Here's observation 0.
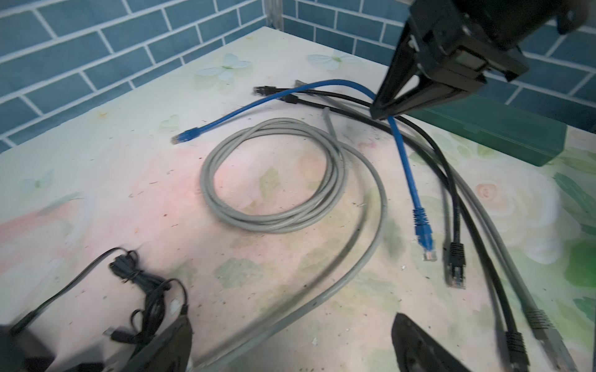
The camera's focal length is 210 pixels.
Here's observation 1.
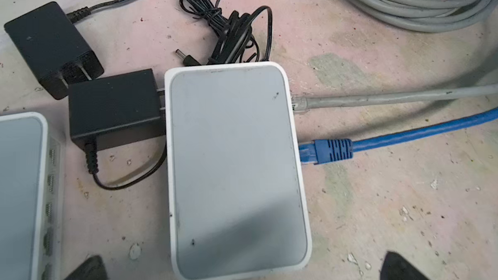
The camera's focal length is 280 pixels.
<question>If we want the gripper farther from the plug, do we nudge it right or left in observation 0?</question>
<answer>left</answer>
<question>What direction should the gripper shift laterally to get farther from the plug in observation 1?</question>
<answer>right</answer>
